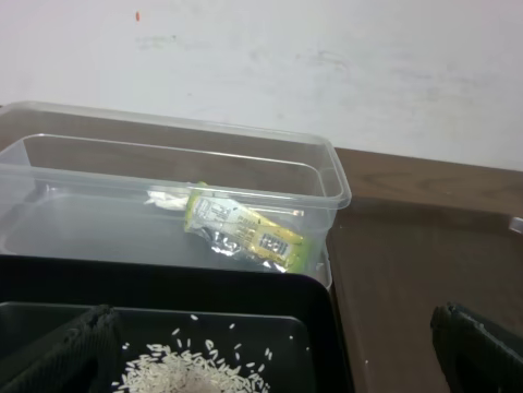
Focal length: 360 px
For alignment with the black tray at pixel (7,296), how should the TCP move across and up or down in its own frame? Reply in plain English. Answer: Move the gripper 20.6 centimeters left and 11.5 centimeters down.
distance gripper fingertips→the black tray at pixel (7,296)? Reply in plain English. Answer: Distance from the fingertips to the black tray: 27.4 centimeters.
